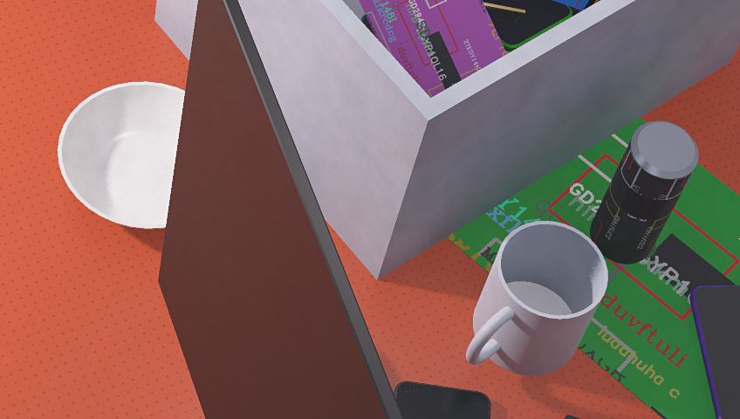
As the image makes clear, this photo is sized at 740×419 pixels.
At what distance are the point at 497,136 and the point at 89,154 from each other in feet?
1.071

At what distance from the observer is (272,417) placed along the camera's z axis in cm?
120.3

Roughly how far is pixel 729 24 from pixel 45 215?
1.910 feet

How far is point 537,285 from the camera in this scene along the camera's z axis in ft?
5.296

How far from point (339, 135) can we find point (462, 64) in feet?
0.470

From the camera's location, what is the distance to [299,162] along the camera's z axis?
1.063 m

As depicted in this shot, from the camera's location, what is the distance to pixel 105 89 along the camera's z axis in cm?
161.4

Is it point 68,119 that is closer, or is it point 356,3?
point 68,119

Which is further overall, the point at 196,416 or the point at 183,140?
the point at 196,416

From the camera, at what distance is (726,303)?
162.9cm

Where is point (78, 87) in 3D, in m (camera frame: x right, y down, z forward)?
(-0.236, -0.099, 1.652)

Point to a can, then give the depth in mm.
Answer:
[643,191], 1554 mm

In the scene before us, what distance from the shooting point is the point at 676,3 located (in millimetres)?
1569

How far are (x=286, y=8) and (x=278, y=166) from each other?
1.457ft

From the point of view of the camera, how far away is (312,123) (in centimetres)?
155.9

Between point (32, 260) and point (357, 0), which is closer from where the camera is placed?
point (32, 260)

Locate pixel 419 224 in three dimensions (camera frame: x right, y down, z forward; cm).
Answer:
(3.8, 1.2, 156.6)

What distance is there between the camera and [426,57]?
63.81 inches
